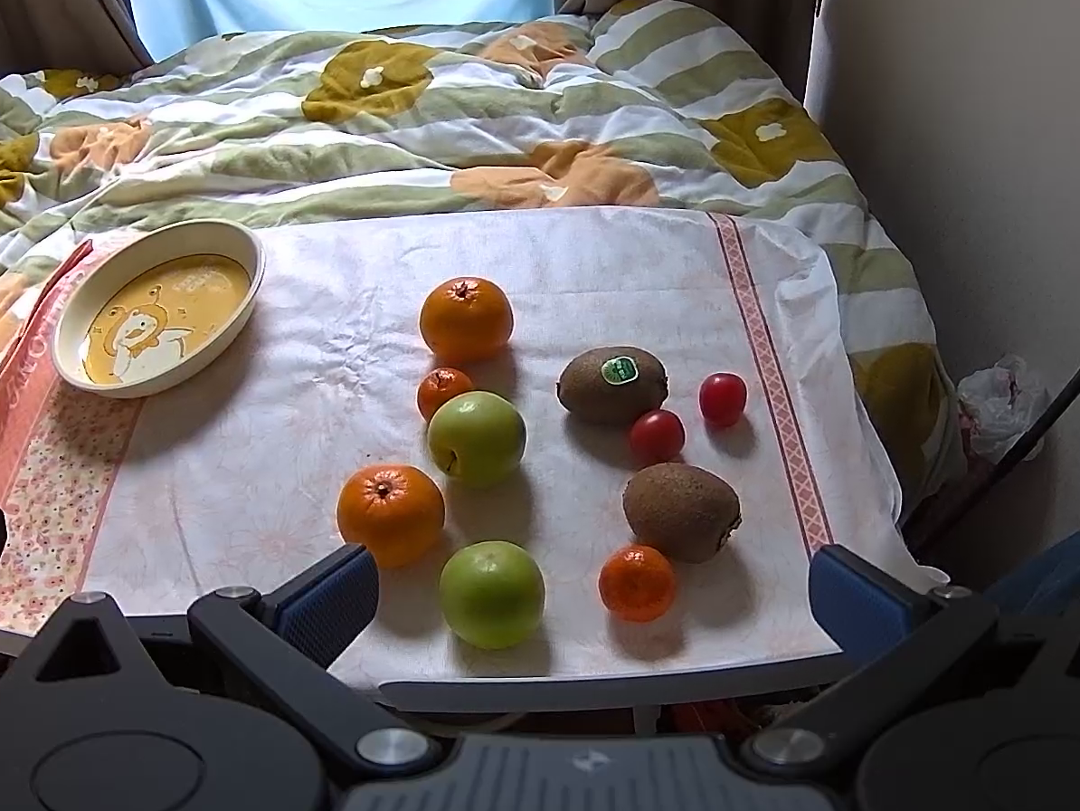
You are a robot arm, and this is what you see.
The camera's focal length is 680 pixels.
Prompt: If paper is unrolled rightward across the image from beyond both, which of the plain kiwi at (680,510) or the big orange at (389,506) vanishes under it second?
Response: the plain kiwi

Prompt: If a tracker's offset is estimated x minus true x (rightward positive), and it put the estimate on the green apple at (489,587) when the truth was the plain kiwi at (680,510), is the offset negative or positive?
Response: negative

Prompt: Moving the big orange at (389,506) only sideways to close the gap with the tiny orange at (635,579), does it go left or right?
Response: right

